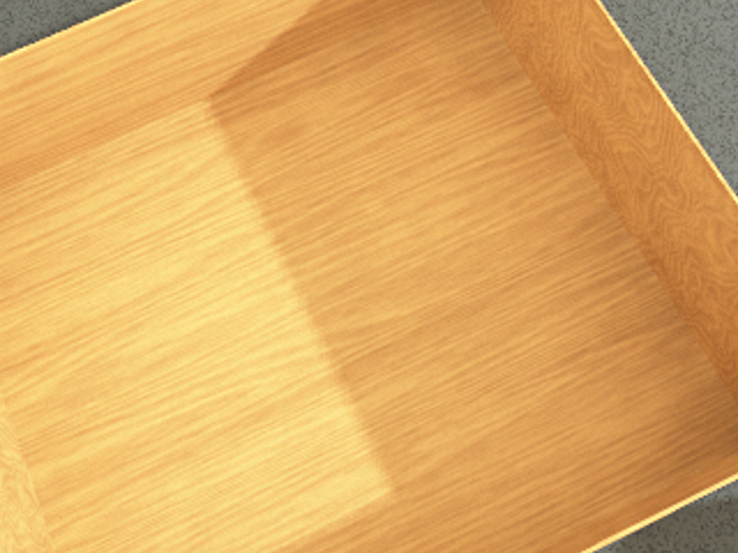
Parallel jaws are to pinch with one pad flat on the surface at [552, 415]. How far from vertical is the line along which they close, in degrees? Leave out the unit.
0

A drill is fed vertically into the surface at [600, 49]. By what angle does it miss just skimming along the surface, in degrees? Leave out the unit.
0

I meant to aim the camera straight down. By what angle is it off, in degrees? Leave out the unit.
17

